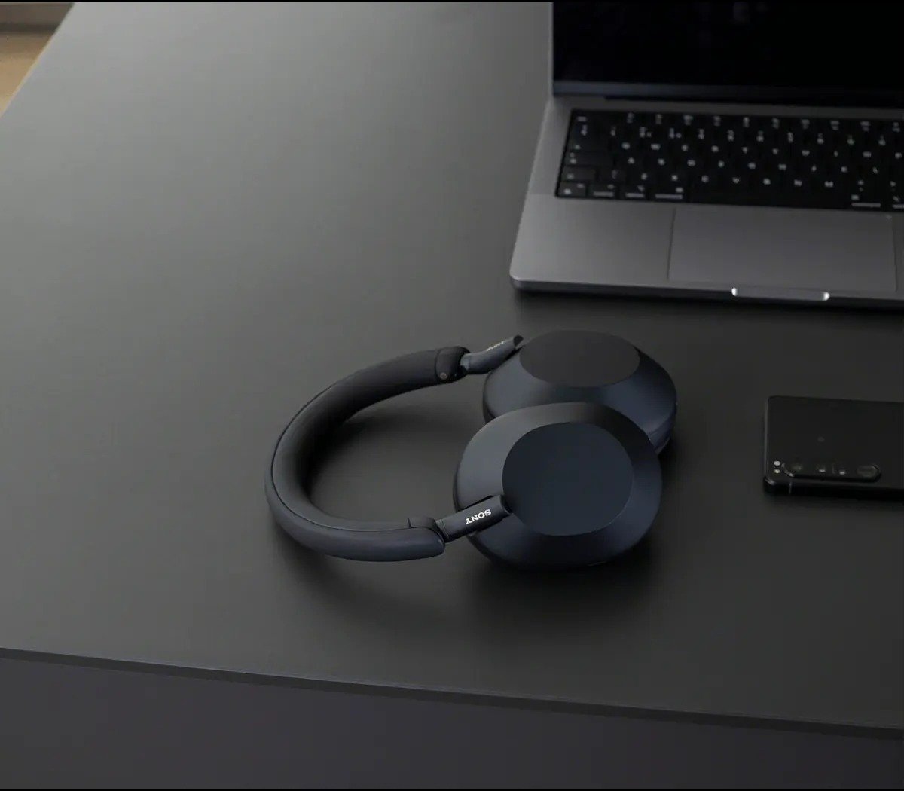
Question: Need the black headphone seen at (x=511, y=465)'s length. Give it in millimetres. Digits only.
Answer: 189

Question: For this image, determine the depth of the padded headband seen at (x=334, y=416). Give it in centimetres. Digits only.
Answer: 89.5

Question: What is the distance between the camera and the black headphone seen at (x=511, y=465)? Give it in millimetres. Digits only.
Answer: 813

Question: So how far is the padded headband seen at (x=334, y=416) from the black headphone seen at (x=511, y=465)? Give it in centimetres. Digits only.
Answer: 12.1

